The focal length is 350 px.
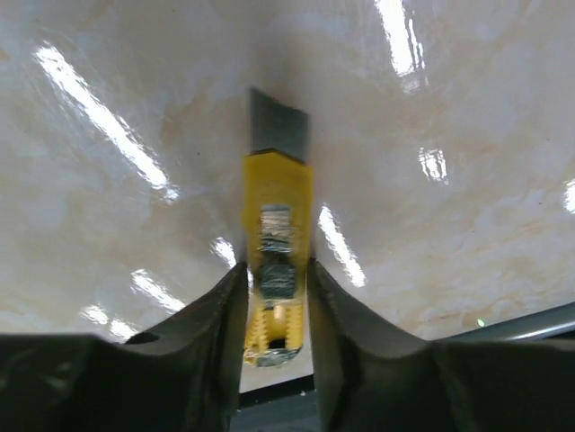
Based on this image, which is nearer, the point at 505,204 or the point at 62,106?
the point at 62,106

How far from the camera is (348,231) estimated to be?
0.459 feet

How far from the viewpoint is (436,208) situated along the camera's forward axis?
13.4cm

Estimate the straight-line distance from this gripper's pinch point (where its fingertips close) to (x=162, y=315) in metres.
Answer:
0.066

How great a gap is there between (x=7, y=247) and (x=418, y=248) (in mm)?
164

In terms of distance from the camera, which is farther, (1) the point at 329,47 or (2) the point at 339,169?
(2) the point at 339,169

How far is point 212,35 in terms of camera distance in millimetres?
90

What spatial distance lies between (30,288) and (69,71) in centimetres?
10.5

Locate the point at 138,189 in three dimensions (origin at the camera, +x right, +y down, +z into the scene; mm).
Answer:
(-51, -10, 120)

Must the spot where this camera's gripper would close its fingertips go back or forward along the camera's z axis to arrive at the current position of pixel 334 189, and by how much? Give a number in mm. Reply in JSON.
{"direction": "back", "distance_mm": 24}

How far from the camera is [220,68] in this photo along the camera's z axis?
96 millimetres

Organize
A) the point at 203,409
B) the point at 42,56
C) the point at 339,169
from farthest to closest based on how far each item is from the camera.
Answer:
the point at 339,169 → the point at 42,56 → the point at 203,409

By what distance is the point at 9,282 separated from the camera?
0.483ft

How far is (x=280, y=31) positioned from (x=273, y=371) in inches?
7.46

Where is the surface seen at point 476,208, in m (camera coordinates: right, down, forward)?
(0.073, -0.004, 0.136)

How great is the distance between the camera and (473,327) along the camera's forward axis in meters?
0.195

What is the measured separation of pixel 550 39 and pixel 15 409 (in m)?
0.133

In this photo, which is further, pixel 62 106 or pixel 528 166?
pixel 528 166

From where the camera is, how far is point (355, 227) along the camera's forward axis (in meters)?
0.138

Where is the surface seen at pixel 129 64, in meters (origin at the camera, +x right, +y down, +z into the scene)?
(-0.042, -0.041, 0.093)

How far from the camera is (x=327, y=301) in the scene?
0.325 feet

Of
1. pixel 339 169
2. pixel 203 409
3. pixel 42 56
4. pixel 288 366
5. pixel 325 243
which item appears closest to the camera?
pixel 203 409

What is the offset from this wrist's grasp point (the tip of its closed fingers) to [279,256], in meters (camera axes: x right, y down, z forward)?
(0.001, -0.007, -0.019)

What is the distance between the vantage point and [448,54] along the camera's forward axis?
9.7 cm

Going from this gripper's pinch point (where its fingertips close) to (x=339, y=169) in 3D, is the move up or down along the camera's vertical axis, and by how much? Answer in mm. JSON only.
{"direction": "up", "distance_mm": 37}

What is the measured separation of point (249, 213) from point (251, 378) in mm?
145

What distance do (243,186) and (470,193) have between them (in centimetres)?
8.4
